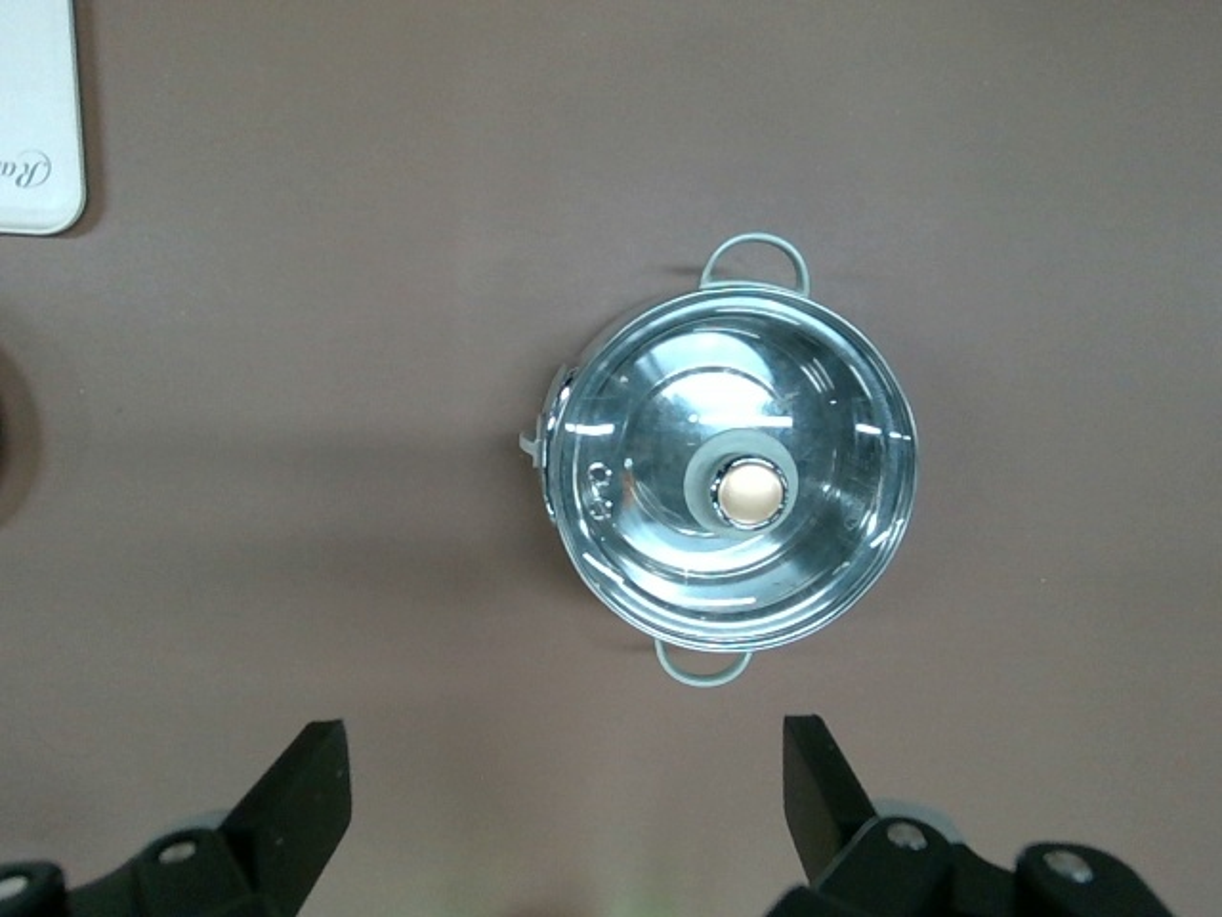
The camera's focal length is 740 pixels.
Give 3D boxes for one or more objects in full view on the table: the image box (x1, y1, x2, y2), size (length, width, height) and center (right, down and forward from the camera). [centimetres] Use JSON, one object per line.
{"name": "glass lid pot", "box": [523, 233, 916, 686], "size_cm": [29.5, 24.2, 18.1], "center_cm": [9.4, 2.7, 52.4]}

